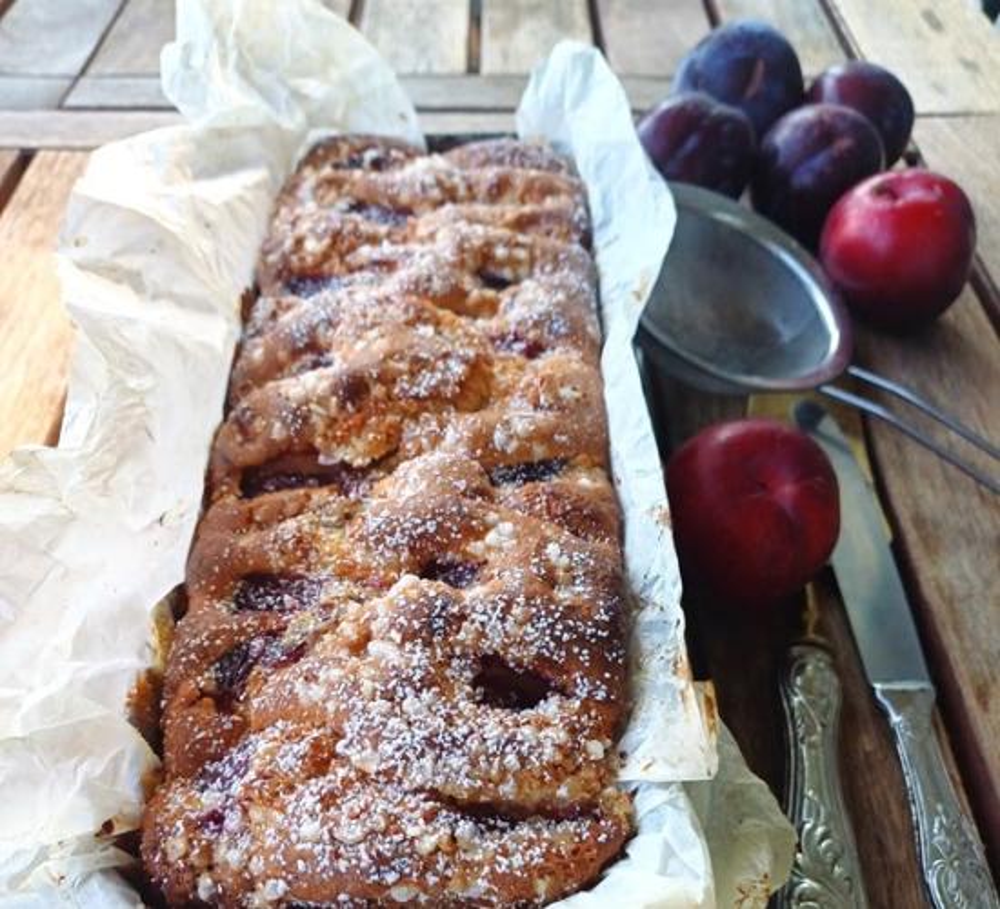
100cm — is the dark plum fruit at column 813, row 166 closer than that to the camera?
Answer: yep
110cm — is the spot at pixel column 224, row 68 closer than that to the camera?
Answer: yep
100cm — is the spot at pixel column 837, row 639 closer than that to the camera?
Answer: yep
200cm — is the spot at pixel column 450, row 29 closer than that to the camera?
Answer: yep
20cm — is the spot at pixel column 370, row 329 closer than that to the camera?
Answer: nope
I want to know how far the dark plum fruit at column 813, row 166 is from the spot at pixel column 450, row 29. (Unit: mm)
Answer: My estimate is 198mm.
